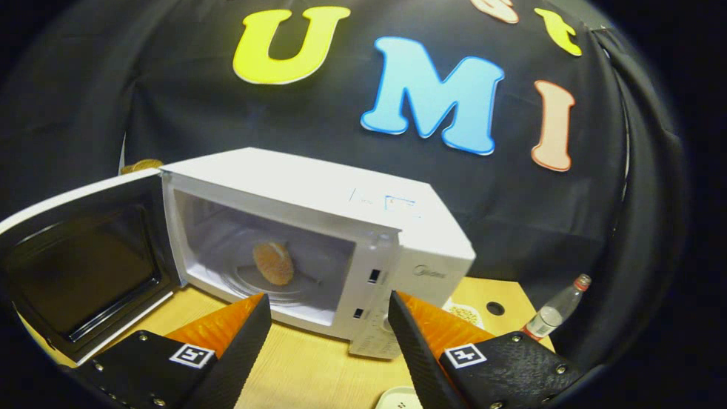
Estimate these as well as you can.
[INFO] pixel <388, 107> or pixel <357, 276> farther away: pixel <388, 107>
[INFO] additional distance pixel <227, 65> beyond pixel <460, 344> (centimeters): 38.3
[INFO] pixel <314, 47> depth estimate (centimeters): 44.9
